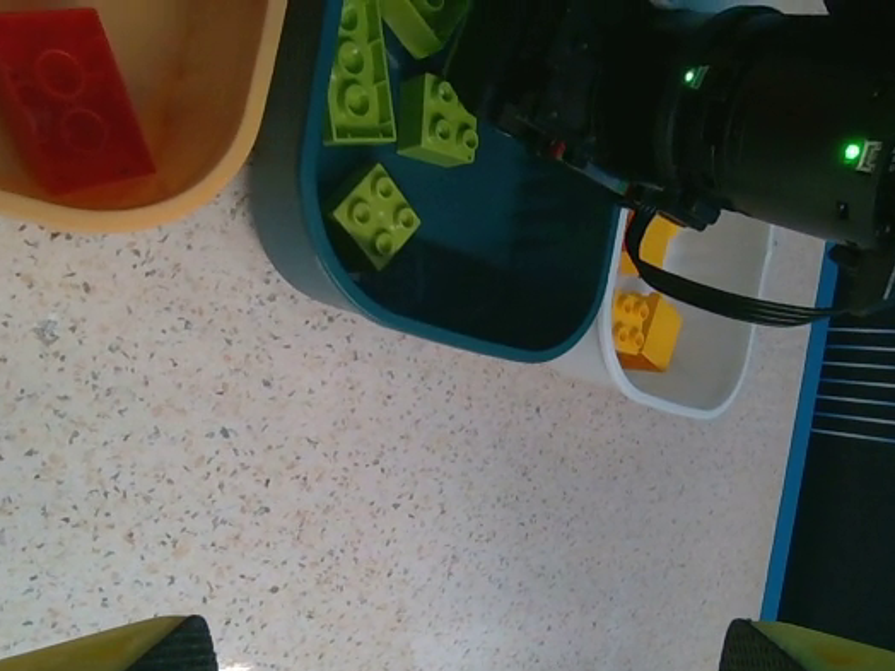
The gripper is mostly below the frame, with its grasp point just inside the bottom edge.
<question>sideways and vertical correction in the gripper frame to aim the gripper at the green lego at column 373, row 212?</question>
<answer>left: 1.6 in, up: 0.8 in</answer>
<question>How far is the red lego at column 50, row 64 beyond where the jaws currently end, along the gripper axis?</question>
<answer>about 5.8 in</answer>
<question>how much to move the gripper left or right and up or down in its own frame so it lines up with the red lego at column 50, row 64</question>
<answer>left: 4.8 in, up: 3.0 in</answer>
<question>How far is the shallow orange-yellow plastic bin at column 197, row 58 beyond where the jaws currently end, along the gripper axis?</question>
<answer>about 7.1 in</answer>
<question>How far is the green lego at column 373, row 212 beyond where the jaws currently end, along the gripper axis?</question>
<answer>about 8.4 in</answer>
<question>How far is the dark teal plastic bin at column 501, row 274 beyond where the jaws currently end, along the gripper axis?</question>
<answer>about 10.2 in</answer>
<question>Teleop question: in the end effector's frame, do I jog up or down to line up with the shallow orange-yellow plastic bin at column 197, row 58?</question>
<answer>up</answer>
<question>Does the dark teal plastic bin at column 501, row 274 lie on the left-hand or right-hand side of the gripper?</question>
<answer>right</answer>
